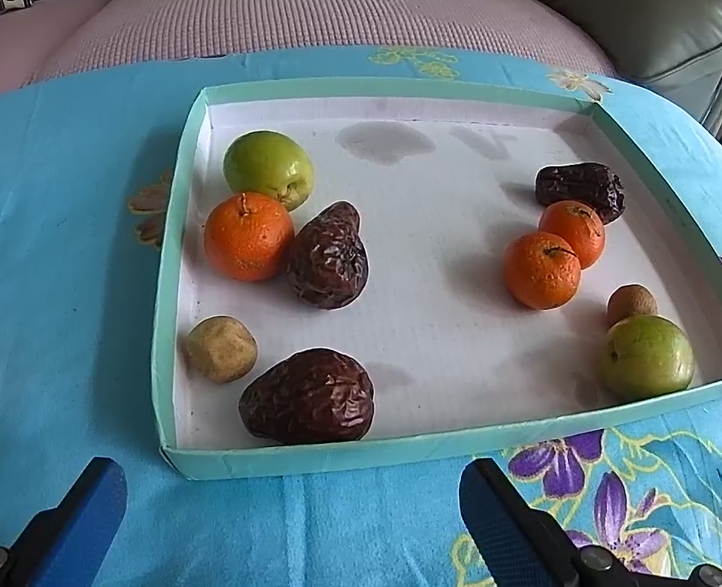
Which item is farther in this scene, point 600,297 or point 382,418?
point 600,297

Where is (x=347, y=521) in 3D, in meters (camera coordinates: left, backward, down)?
(0.003, -0.142, 0.077)

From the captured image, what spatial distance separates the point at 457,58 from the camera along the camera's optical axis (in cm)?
38.2

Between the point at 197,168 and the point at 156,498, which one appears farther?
the point at 197,168

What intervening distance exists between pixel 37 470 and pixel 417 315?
0.556 ft

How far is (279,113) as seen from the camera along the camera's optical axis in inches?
11.02

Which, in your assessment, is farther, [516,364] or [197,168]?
[197,168]

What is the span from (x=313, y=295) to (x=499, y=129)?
0.210m

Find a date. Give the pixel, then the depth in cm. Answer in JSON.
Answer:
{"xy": [580, 192], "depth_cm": 23.7}

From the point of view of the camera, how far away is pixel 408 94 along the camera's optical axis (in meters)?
0.289

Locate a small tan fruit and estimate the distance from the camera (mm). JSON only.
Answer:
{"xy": [221, 350], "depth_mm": 155}

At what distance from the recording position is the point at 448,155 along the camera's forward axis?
0.277 m

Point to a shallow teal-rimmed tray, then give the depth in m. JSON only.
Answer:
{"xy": [368, 444], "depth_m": 0.132}

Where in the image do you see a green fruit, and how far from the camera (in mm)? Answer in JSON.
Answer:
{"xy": [646, 356], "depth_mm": 161}

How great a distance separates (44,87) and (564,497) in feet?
1.581

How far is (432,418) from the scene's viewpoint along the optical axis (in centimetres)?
16.9

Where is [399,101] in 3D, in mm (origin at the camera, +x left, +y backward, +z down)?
(-29, -291, -128)

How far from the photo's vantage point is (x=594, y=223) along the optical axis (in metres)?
0.207

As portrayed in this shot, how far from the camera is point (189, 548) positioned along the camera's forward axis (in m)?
0.129

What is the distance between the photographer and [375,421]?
16.6cm

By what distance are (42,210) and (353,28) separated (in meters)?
0.353
